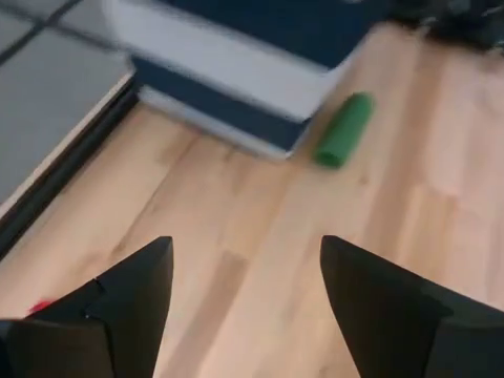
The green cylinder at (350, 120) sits 41.2 cm from the camera.
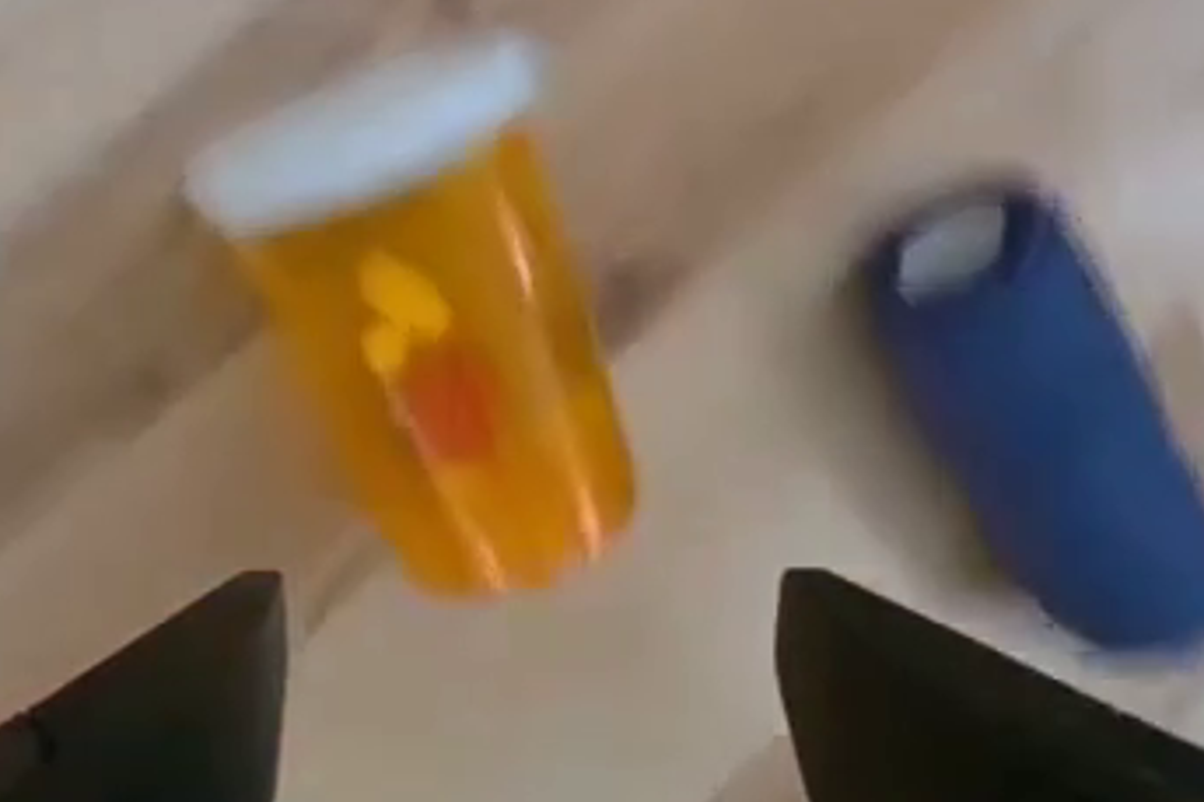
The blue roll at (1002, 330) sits 19.4 cm from the camera.
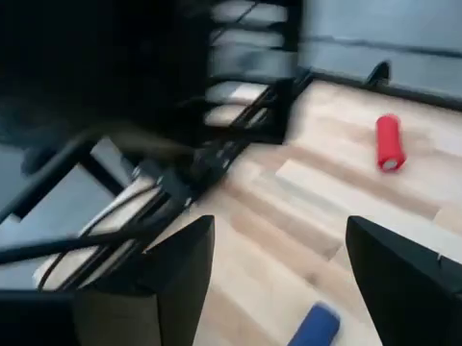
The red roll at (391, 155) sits 50.2 cm from the camera.
